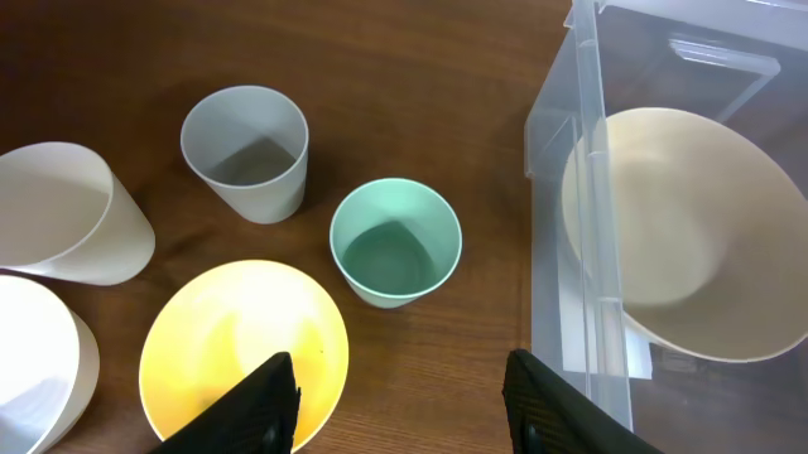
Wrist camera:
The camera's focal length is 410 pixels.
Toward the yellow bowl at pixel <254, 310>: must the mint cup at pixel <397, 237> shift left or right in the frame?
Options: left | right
left
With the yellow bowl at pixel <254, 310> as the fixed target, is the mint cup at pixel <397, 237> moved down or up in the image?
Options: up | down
down
